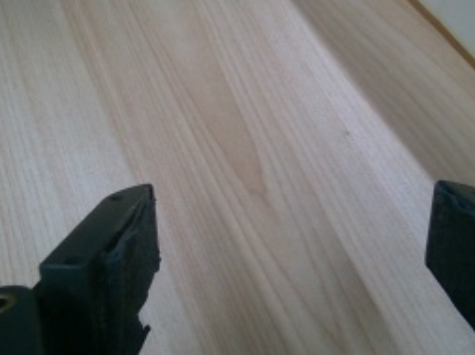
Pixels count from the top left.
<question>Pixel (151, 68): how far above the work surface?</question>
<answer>Its height is 0.000 m.</answer>
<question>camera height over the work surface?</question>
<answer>The camera is at 0.131 m.</answer>
